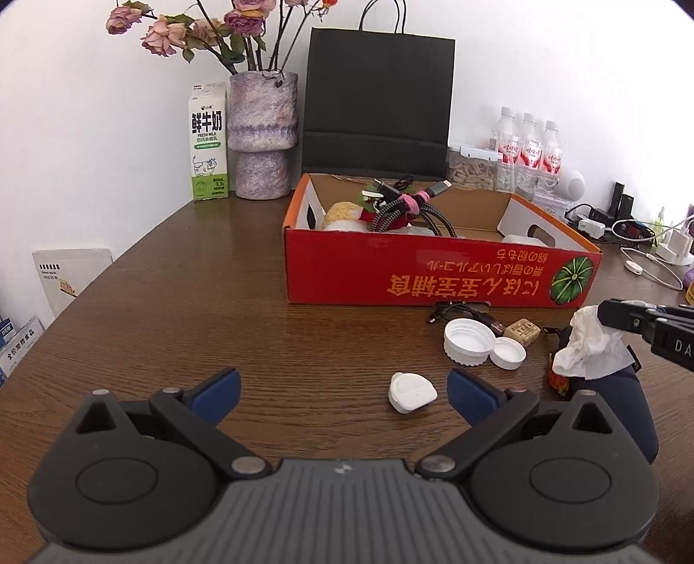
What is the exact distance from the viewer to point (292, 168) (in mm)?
589

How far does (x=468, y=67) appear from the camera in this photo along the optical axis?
0.52 metres

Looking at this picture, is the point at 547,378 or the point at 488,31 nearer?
the point at 547,378

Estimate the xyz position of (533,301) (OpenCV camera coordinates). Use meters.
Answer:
(0.193, 0.011, 0.291)

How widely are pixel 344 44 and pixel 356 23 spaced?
0.12m

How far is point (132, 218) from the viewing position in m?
0.69

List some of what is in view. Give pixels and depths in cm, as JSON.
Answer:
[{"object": "crumpled white tissue", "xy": [590, 347], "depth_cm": 16.9}, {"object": "white cap", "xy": [411, 392], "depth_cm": 18.7}, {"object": "red cardboard box", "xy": [433, 273], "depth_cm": 26.8}]

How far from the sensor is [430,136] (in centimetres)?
50.5

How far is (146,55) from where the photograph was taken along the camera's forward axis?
48.5 centimetres

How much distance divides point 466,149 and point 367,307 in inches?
15.90

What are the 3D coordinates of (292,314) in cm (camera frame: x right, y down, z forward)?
(-4.3, 2.0, 27.2)

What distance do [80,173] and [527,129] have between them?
3.646ft

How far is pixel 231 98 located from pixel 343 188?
280mm

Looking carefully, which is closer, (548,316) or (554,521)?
(554,521)

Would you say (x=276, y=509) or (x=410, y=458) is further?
(x=410, y=458)

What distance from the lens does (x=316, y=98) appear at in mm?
482

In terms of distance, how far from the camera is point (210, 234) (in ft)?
1.39

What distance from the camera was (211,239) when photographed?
1.335 feet
